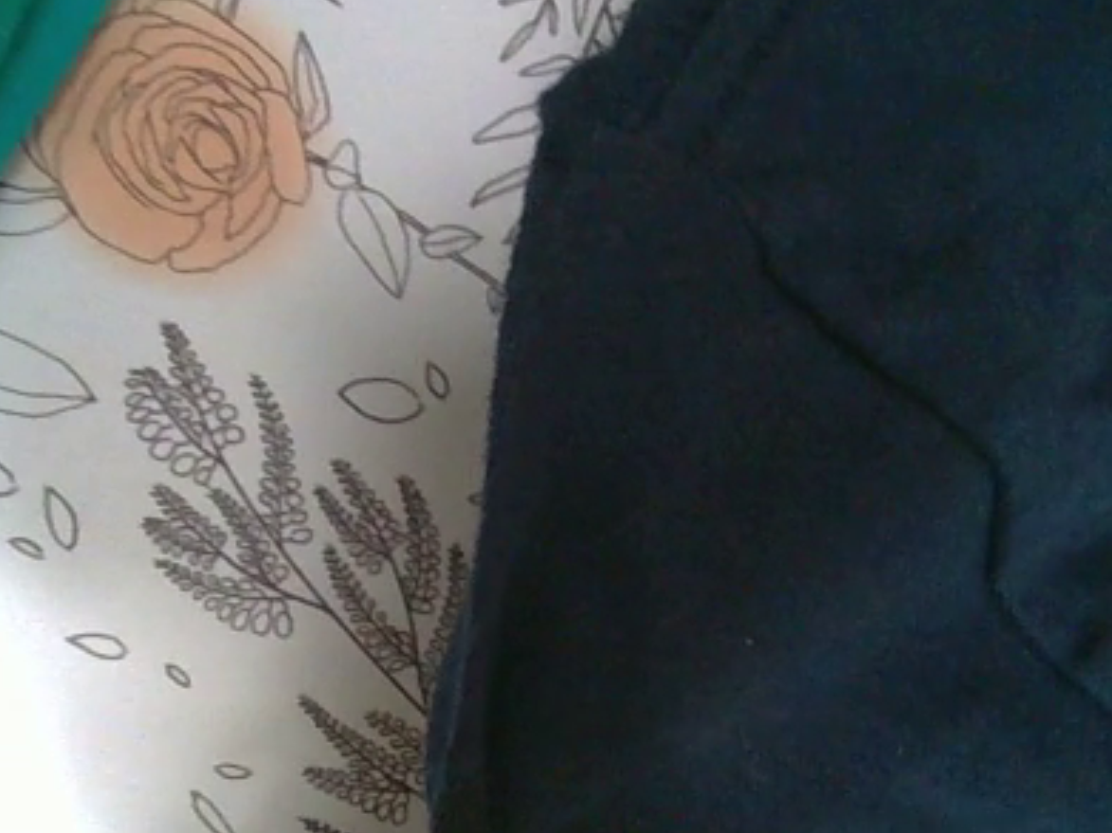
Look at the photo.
<question>How wide is the orange rose located at (172,149) from the gripper's point of view?</question>
<answer>Roughly 2.4 centimeters</answer>
<question>need distance the orange rose located at (172,149) to the navy cloth located at (905,638)</question>
<answer>Roughly 9.2 centimeters</answer>
